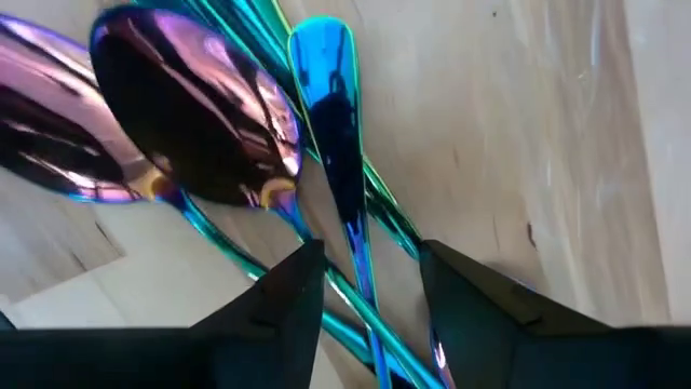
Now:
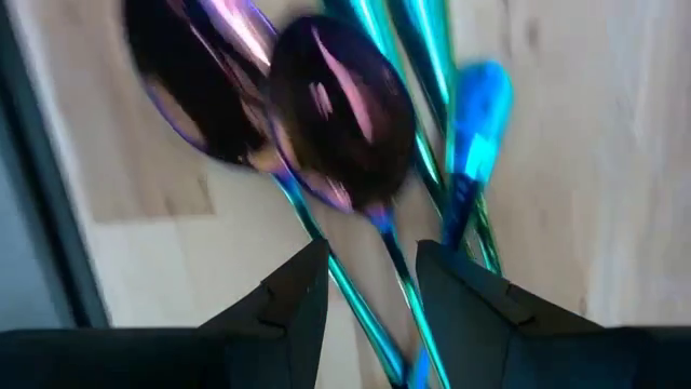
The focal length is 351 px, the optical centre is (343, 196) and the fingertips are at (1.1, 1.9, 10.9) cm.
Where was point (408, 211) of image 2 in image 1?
[313, 190]
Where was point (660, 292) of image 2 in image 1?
[603, 197]
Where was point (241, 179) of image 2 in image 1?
[139, 215]
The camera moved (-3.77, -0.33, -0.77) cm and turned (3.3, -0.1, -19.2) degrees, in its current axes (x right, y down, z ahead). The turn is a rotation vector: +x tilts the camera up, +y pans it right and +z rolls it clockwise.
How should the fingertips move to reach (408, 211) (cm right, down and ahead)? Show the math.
Match in image 1: (313, 190)
Lens distortion: small
Corrected for the turn = (313, 190) rotated by (-3.3, 0.1, 19.2) degrees = (314, 200)
Disparity in x = 314 − 408 = -94 px
Pixels from centre = 314 − 343 = -29 px
Depth = (focal length × move right − pixels from centre × move ahead) ÷ disparity = (351 × (-3.77) − (-29) × (-0.77)) ÷ (-94) = (-1323.27 − 22.33) ÷ (-94) = -1345.6 ÷ (-94) = 14.3 cm
Right of the camera = (x − centre x) × depth ÷ focal length = (408 − 343) × 14.3 ÷ 351 = 2.6 cm
Down from the camera = (y − centre y) × depth ÷ focal length = (211 − 196) × 14.3 ÷ 351 = 0.6 cm
Offset = (right, down, depth) − fingertips = (2.6, 0.6, 14.3) − (1.1, 1.9, 10.9) = (1.5, -1.3, 3.4) cm
Would the fingertips close on that exact spot? no
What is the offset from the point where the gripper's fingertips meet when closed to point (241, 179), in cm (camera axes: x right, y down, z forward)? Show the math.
Match in image 1: (139, 215)
Lens distortion: small
Corrected for the turn = (139, 215) rotated by (-3.3, 0.1, 19.2) degrees = (142, 167)
Disparity in x = 142 − 241 = -99 px
Pixels from centre = 142 − 343 = -201 px
Depth = (focal length × move right − pixels from centre × move ahead) ÷ disparity = (351 × (-3.77) − (-201) × (-0.77)) ÷ (-99) = (-1323.27 − 154.77) ÷ (-99) = -1478.04 ÷ (-99) = 14.9 cm
Right of the camera = (x − centre x) × depth ÷ focal length = (241 − 343) × 14.9 ÷ 351 = -4.3 cm
Down from the camera = (y − centre y) × depth ÷ focal length = (179 − 196) × 14.9 ÷ 351 = -0.7 cm
Offset = (right, down, depth) − fingertips = (-4.3, -0.7, 14.9) − (1.1, 1.9, 10.9) = (-5.4, -2.6, 4.0) cm
Would the fingertips close on that exact spot? no
